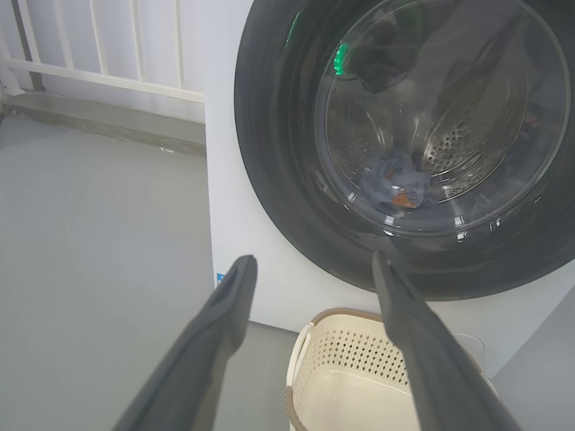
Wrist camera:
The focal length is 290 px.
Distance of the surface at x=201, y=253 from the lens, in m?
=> 0.833 meters or so.
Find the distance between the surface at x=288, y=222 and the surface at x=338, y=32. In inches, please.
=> roughly 9.7 inches
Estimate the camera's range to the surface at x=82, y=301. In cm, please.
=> It's roughly 66.3 centimeters from the lens.
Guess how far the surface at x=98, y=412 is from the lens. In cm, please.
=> About 47.0 centimeters.
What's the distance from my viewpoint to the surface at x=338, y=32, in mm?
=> The surface at x=338, y=32 sits about 327 millimeters away.
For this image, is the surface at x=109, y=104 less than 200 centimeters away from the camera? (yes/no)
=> Yes.
